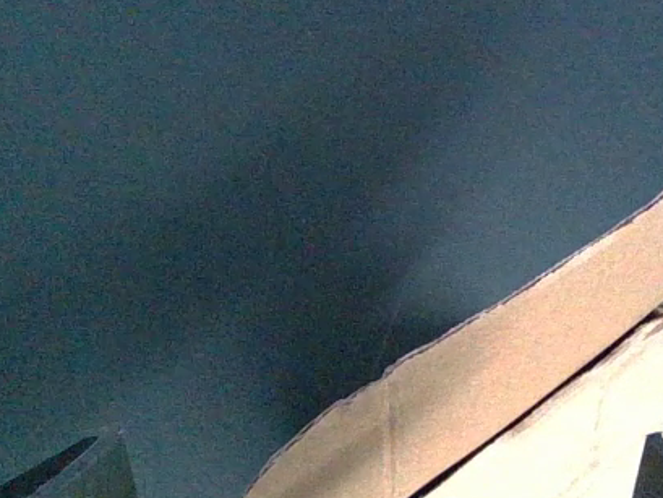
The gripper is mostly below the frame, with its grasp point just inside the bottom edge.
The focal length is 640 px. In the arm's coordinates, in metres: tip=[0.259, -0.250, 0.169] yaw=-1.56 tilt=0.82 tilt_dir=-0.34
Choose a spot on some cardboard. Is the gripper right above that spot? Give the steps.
Cardboard: pixel (446, 399)
Where the gripper would land: (332, 469)
Gap right in the image ~ 0.025 m
Gap up in the image ~ 0.015 m
Image right, in the arm's axes = (cos(yaw), sin(yaw)) = (cos(-1.56), sin(-1.56)) = (0.011, -1.000)
Image up, in the arm's axes = (-sin(yaw), cos(yaw)) = (1.000, 0.011)
Move = gap right * image right + gap up * image up = 0.025 * (0.011, -1.000) + 0.015 * (1.000, 0.011) = (0.015, -0.025) m
Target = tip + move = (0.259, -0.250) + (0.015, -0.025) = (0.274, -0.275) m
Length of the move = sqrt(0.015**2 + (-0.025)**2) = 0.029 m
Lined up (within 0.02 m)? 0.029 >= 0.02, so no
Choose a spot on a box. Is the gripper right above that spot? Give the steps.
Box: pixel (381, 469)
Where the gripper would land: (332, 469)
Gap right in the image ~ 0.014 m
Gap up in the image ~ 0.000 m
Image right, in the arm's axes = (cos(yaw), sin(yaw)) = (cos(-1.56), sin(-1.56)) = (0.011, -1.000)
Image up, in the arm's axes = (-sin(yaw), cos(yaw)) = (1.000, 0.011)
Move = gap right * image right + gap up * image up = 0.014 * (0.011, -1.000) + 0.000 * (1.000, 0.011) = (0.000, -0.014) m
Target = tip + move = (0.259, -0.250) + (0.000, -0.014) = (0.259, -0.264) m
Length of the move = sqrt(0.000**2 + (-0.014)**2) = 0.014 m
Lined up (within 0.02 m)? 0.014 < 0.02, so yes
